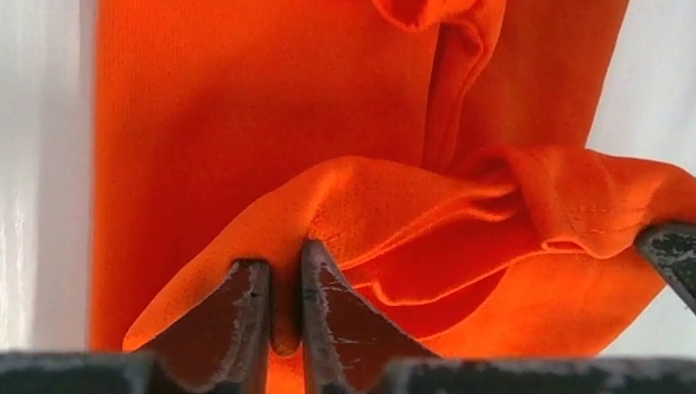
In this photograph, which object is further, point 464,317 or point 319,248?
point 464,317

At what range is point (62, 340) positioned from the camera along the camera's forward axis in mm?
179

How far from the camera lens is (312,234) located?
0.490 feet

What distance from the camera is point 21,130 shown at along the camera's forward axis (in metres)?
0.152

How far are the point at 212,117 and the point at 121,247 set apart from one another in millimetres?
48

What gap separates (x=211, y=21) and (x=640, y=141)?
249mm

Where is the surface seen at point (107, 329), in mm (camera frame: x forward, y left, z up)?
(180, 75, -41)

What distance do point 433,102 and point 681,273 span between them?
3.99 inches

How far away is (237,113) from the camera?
0.178m

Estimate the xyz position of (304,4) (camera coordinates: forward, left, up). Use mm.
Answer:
(178, 14, 59)

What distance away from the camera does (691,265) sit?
210 millimetres

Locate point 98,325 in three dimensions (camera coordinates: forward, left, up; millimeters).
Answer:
(179, 78, -40)

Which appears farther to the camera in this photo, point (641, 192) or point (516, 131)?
point (516, 131)

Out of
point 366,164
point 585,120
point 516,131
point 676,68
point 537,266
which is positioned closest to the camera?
point 366,164

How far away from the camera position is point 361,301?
4.03 inches

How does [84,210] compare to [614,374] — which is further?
[84,210]

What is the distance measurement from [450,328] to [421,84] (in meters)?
0.082

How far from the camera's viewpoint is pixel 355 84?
7.68 inches

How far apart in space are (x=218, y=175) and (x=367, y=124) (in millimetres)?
54

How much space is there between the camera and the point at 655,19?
0.296m

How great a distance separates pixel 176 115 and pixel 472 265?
0.096 meters

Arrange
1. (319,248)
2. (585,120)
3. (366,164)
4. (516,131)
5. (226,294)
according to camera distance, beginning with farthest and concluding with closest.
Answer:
(585,120) → (516,131) → (366,164) → (319,248) → (226,294)

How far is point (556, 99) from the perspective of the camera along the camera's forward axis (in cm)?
25.4
